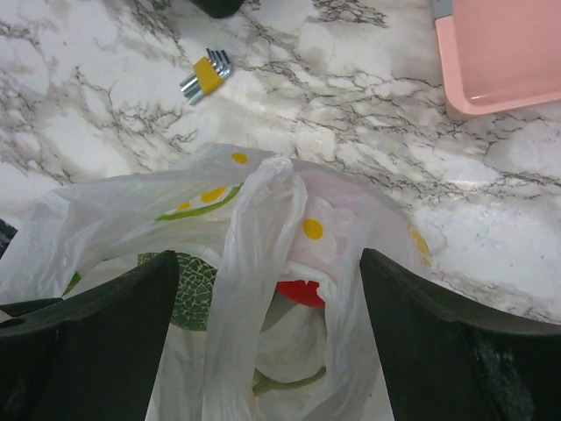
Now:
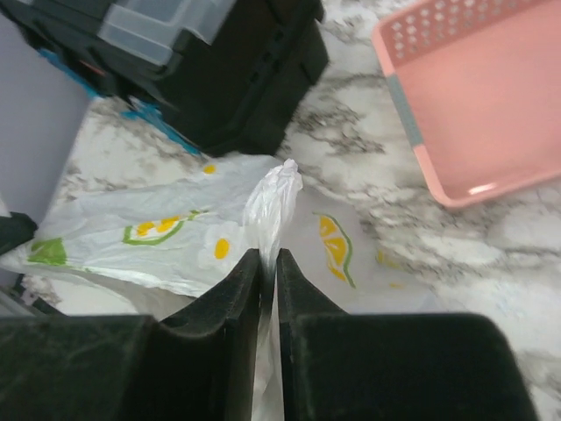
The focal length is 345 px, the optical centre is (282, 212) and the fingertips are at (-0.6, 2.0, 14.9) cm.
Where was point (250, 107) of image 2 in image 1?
out of view
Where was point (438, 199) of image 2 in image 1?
[454, 103]
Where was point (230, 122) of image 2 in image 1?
out of view
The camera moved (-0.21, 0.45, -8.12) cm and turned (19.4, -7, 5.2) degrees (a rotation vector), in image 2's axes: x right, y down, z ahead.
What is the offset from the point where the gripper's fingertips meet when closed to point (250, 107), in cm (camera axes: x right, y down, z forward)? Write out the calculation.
Match in image 1: out of view, so can't triangulate
Estimated depth ≈ 35.6 cm
Right of the camera = (x − centre x) × depth ÷ focal length = (250 − 282) × 35.6 ÷ 345 = -3.3 cm
Down from the camera = (y − centre y) × depth ÷ focal length = (107 − 212) × 35.6 ÷ 345 = -10.8 cm
From the fingertips = (right, down, depth) − fingertips = (-3.3, -10.8, 35.6) − (-0.6, 2.0, 14.9) = (-2.7, -12.8, 20.7) cm
If I closed now, would that point be between the fingertips? no
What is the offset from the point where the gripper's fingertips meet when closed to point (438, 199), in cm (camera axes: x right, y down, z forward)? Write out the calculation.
Match in image 1: (454, 103)
Lens distortion: small
Without the rotation = (454, 103) rotated by (-19.4, 7, -5.2) degrees = (493, 203)
Shift in x = 493 − 438 = 55 px
Pixels from centre = 493 − 282 = 211 px
Depth = (focal length × move right − pixels from centre × move ahead) ÷ shift = (345 × (-0.21) − 211 × (-8.12)) ÷ 55 = (-72.45 − (-1713.32)) ÷ 55 = 1640.87 ÷ 55 = 29.8 cm
Right of the camera = (x − centre x) × depth ÷ focal length = (438 − 282) × 29.8 ÷ 345 = 13.5 cm
Down from the camera = (y − centre y) × depth ÷ focal length = (199 − 212) × 29.8 ÷ 345 = -1.1 cm
From the fingertips = (right, down, depth) − fingertips = (13.5, -1.1, 29.8) − (-0.6, 2.0, 14.9) = (14.1, -3.1, 14.9) cm
If I closed now, would that point be between the fingertips? no
